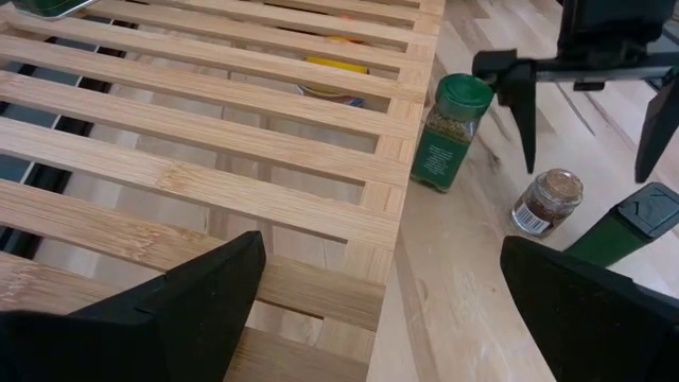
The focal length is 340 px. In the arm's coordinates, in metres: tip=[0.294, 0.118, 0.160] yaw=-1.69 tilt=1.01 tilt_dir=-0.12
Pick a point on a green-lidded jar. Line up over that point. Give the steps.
Green-lidded jar: pixel (465, 94)
Going straight down, the gripper lands at: (373, 259)
Gap right in the image ≈ 0.088 m
Gap up in the image ≈ 0.177 m
Image right, in the arm's axes = (cos(yaw), sin(yaw)) = (cos(-1.69), sin(-1.69)) = (-0.119, -0.993)
Image up, in the arm's axes = (-sin(yaw), cos(yaw)) = (0.993, -0.119)
Move = gap right · image right + gap up · image up = 0.088 · (-0.119, -0.993) + 0.177 · (0.993, -0.119) = (0.165, -0.108) m
Target = tip + move = (0.294, 0.118) + (0.165, -0.108) = (0.459, 0.010) m
Distance to move = √(0.165² + (-0.108)²) = 0.197 m
Lined up already (within 0.02 m)? 0.197 ≥ 0.02, so no
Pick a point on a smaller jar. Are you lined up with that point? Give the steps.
Smaller jar: pixel (550, 200)
Going straight down, the gripper lands at: (373, 259)
Gap right in the image ≈ 0.163 m
Gap up in the image ≈ 0.118 m
Image right, in the arm's axes = (cos(yaw), sin(yaw)) = (cos(-1.69), sin(-1.69)) = (-0.119, -0.993)
Image up, in the arm's axes = (-sin(yaw), cos(yaw)) = (0.993, -0.119)
Move = gap right · image right + gap up · image up = 0.163 · (-0.119, -0.993) + 0.118 · (0.993, -0.119) = (0.098, -0.176) m
Target = tip + move = (0.294, 0.118) + (0.098, -0.176) = (0.392, -0.058) m
Distance to move = √(0.098² + (-0.176)²) = 0.201 m
Lined up (within 0.02 m)? 0.201 ≥ 0.02, so no
